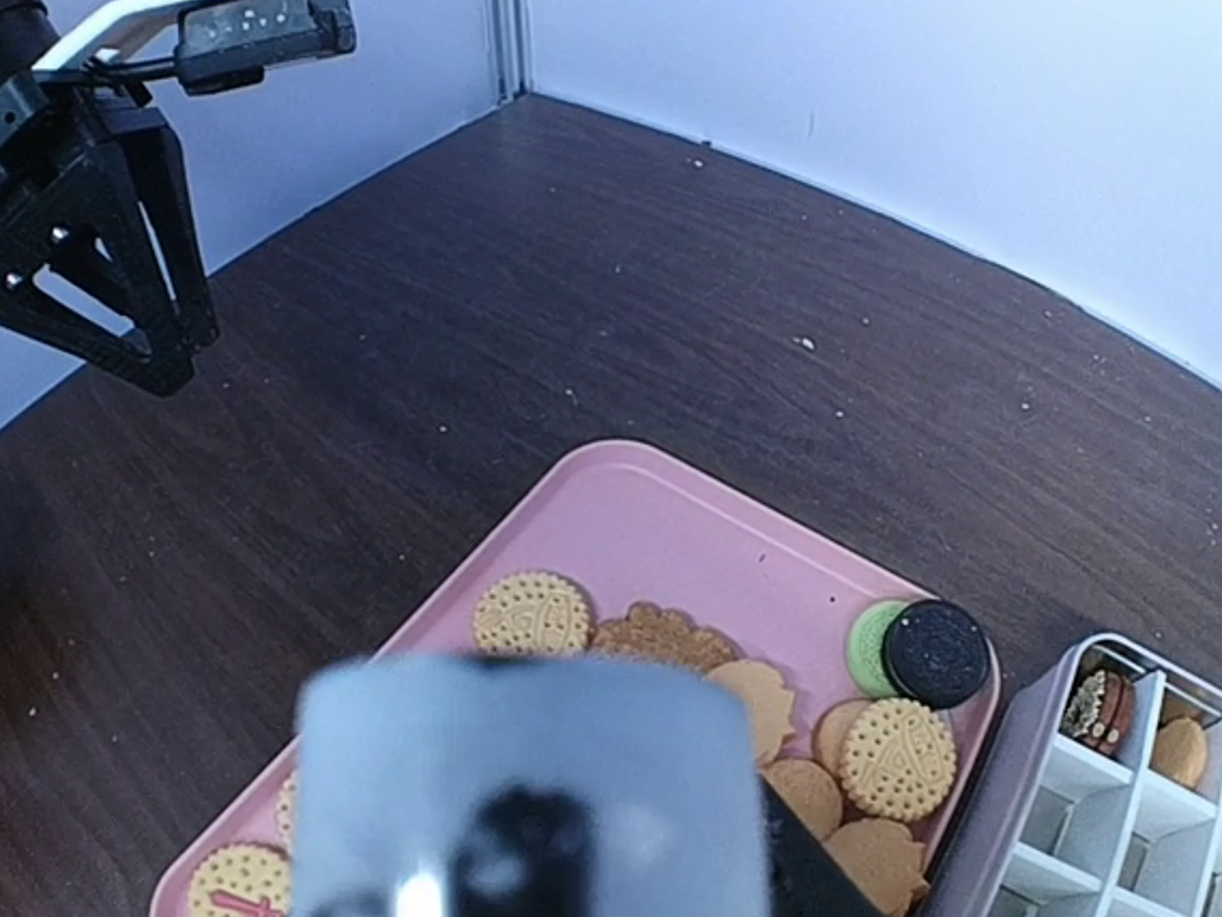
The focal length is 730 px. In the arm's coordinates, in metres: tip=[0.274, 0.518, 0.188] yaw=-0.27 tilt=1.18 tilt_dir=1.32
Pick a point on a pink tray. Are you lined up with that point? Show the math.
Pink tray: pixel (634, 525)
Going straight down, the gripper lands at: (594, 912)
Gap right in the image ≈ 0.021 m
Gap up in the image ≈ 0.165 m
Image right, in the arm's axes = (cos(yaw), sin(yaw)) = (cos(-0.27), sin(-0.27)) = (0.964, -0.267)
Image up, in the arm's axes = (-sin(yaw), cos(yaw)) = (0.267, 0.964)
Move = gap right × image right + gap up × image up = 0.021 × (0.964, -0.267) + 0.165 × (0.267, 0.964) = (0.064, 0.153) m
Target = tip + move = (0.274, 0.518) + (0.064, 0.153) = (0.338, 0.671) m
Distance to move = √(0.064² + 0.153²) = 0.166 m
Lined up (within 0.02 m)? 0.166 ≥ 0.02, so no
